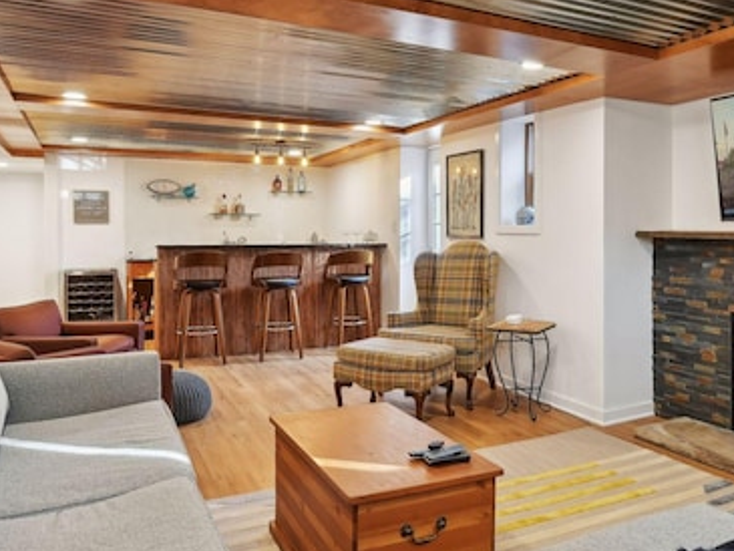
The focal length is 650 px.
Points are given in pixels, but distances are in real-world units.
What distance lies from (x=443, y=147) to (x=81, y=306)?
4871mm

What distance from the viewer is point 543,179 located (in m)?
4.70

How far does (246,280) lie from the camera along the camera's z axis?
6.54 meters

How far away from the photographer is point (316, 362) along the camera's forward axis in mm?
6196

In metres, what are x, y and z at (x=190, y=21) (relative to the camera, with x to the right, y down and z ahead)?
(-0.85, -1.23, 3.17)

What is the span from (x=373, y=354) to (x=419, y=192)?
2824mm

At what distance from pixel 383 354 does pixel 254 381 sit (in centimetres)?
166

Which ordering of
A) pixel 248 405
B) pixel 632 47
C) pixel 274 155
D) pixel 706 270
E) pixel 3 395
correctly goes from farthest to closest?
pixel 274 155, pixel 248 405, pixel 706 270, pixel 632 47, pixel 3 395

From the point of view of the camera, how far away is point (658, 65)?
11.0 feet

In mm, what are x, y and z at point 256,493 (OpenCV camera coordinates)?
(-516, 1032, 3169)

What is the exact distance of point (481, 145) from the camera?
17.8 ft

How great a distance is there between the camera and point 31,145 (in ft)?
22.5

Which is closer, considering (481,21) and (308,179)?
(481,21)

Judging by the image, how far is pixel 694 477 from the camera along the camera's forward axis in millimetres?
3263

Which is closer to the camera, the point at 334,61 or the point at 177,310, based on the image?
the point at 334,61

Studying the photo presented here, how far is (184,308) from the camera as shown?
6.10 meters

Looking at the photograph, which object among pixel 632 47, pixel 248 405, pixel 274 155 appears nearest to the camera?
pixel 632 47

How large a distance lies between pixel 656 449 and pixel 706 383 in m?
0.70

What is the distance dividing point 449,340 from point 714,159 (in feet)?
6.97

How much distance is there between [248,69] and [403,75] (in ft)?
3.14

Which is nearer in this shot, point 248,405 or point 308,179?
point 248,405

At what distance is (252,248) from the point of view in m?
6.42

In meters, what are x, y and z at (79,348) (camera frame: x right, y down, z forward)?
(-1.67, 0.42, 3.95)
